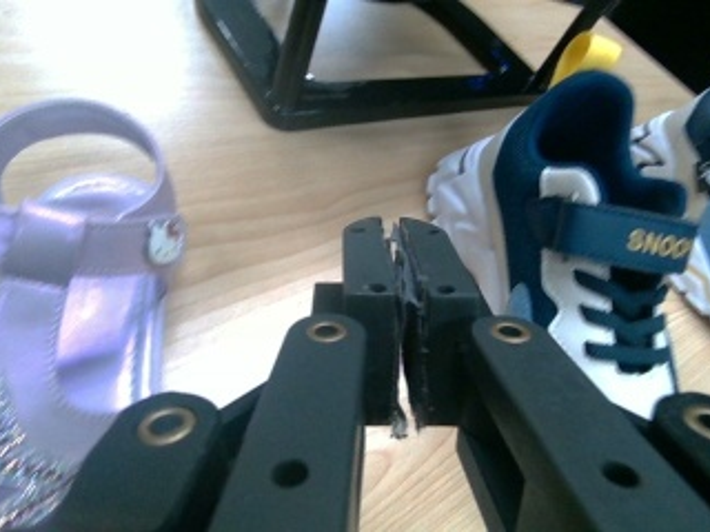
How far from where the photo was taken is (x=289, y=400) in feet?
0.201

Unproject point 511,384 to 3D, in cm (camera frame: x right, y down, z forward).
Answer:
(2.1, 1.6, 6.4)

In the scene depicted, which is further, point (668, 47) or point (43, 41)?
point (668, 47)

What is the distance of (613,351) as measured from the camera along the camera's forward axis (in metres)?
0.177

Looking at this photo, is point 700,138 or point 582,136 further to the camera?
point 700,138

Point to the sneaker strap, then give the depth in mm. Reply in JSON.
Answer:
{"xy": [629, 233], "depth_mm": 170}

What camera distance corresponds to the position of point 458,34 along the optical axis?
0.433 meters

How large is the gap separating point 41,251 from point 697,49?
125.2 centimetres

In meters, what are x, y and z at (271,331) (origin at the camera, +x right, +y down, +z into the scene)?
(-0.035, 0.028, 0.206)

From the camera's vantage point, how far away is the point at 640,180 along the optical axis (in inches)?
8.66

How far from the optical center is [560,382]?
0.064m

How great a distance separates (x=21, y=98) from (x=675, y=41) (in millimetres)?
1221

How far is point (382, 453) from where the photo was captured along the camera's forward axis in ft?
0.624

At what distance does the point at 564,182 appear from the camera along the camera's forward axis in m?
0.188

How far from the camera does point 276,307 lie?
0.698 ft

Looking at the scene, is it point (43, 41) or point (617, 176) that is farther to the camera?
point (43, 41)

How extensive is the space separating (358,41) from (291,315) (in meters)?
0.256

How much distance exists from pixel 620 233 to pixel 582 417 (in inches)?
5.31
